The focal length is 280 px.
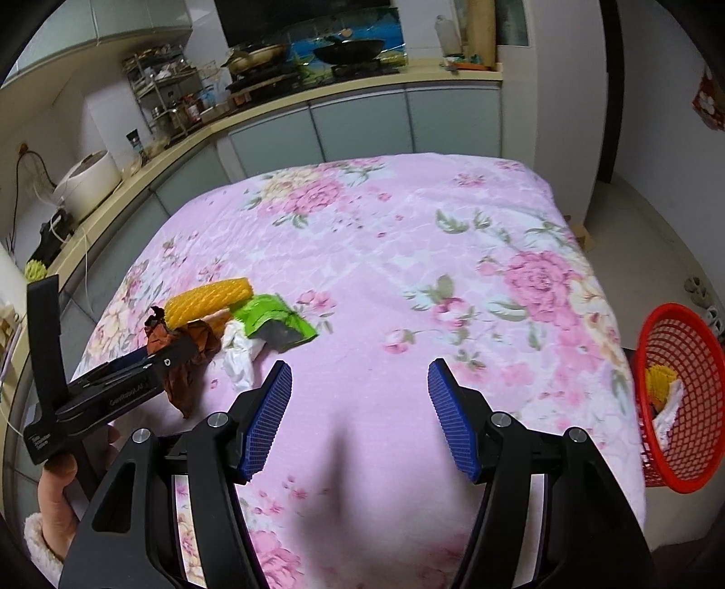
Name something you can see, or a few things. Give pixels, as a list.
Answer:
- red mesh basket (680, 390)
- rice cooker (89, 181)

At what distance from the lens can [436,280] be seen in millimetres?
226

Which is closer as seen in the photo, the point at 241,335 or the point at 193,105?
the point at 241,335

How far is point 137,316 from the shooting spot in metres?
0.286

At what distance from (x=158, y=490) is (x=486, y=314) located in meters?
0.214

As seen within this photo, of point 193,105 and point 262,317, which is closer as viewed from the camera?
point 262,317

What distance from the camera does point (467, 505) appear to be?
0.372 ft

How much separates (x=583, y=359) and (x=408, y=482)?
144mm

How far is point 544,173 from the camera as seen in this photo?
2.426ft

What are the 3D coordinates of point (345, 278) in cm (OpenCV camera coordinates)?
(-1.2, -1.7, 24.8)

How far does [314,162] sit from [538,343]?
3.581 feet

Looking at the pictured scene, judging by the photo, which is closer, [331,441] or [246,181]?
[331,441]

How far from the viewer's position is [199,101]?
101.5cm

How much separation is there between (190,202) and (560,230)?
593 mm

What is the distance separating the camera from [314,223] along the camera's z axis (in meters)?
0.316

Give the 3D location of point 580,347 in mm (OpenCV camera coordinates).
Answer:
(159, 36, 152)

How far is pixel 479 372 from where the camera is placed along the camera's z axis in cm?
16.7

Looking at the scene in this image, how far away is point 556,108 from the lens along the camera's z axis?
0.549 metres
